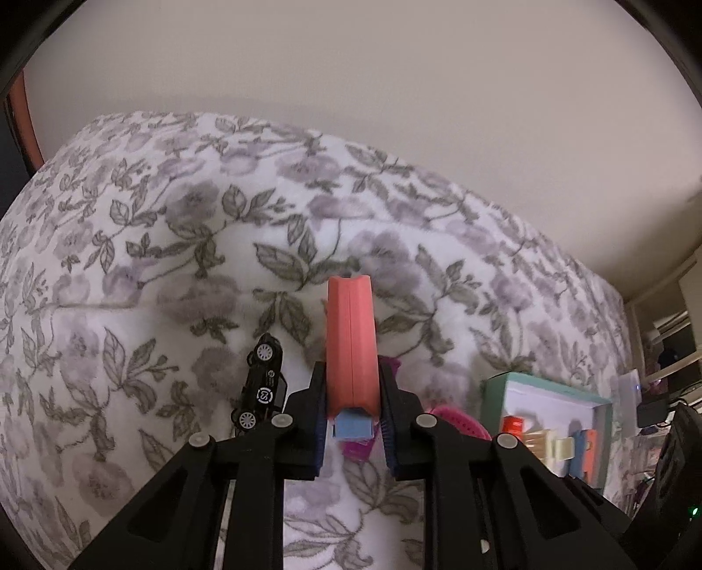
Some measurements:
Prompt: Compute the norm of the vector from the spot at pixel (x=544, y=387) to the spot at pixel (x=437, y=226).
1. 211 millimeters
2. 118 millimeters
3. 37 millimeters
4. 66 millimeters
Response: 1

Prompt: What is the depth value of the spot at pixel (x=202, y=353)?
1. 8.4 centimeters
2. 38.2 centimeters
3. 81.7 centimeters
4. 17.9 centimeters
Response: 4

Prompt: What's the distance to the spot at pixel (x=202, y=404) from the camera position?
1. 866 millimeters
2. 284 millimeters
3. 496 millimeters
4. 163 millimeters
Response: 4

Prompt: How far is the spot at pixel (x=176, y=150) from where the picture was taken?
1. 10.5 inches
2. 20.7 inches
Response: 1

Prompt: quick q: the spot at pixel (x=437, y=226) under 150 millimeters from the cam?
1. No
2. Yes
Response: 1

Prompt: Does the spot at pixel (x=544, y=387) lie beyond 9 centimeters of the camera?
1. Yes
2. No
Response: 1

